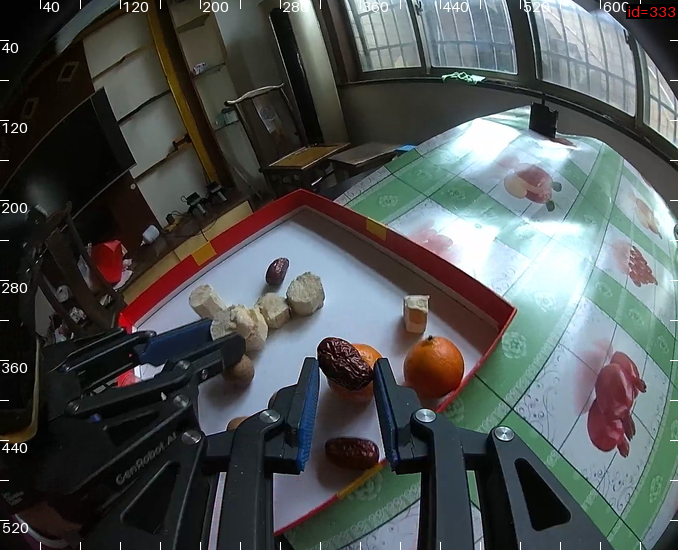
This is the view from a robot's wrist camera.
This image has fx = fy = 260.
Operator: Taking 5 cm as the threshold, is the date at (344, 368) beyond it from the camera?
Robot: yes
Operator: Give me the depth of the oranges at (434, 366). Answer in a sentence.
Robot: It's 12.4 cm away.
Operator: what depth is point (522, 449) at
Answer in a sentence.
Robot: The camera is 5.4 cm from point (522, 449).
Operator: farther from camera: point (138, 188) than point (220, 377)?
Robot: yes
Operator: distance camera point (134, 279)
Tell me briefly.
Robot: 125.5 cm or so.
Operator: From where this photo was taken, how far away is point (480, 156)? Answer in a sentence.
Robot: The camera is 28.7 cm from point (480, 156).
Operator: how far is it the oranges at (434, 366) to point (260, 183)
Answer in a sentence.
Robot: It's about 186.8 cm.
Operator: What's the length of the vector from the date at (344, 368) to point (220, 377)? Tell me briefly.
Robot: approx 11.2 cm
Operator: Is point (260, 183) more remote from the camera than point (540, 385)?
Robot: yes
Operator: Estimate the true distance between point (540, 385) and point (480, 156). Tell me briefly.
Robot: Roughly 31.0 cm.
